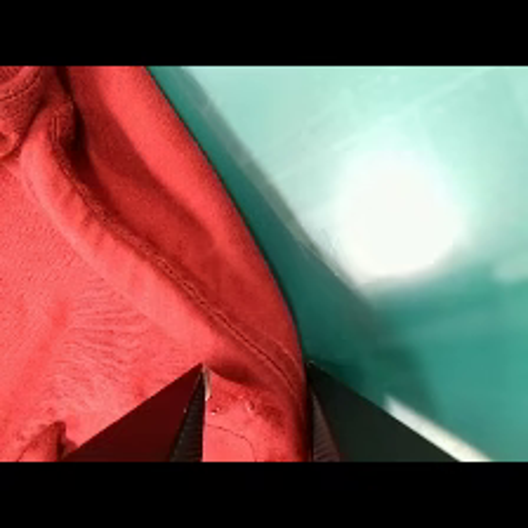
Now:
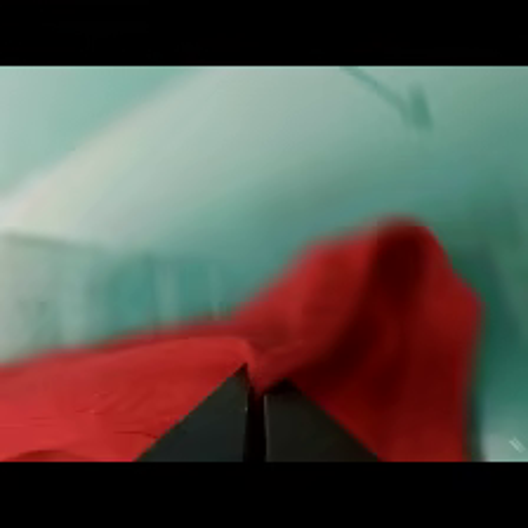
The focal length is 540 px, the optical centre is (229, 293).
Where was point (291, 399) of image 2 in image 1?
on the gripper
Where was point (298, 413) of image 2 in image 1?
on the gripper
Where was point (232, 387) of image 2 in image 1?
on the gripper
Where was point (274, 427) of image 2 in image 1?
on the gripper
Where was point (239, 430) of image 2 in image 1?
on the gripper
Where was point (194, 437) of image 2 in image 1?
on the gripper
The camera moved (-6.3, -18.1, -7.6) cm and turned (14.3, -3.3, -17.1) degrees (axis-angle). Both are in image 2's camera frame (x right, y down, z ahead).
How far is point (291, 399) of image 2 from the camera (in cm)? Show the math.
Same point in image 1: it moves with the camera, so can't triangulate
Depth ≈ 13.5 cm
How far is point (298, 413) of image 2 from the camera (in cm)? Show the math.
Same point in image 1: it moves with the camera, so can't triangulate
Depth ≈ 12.7 cm
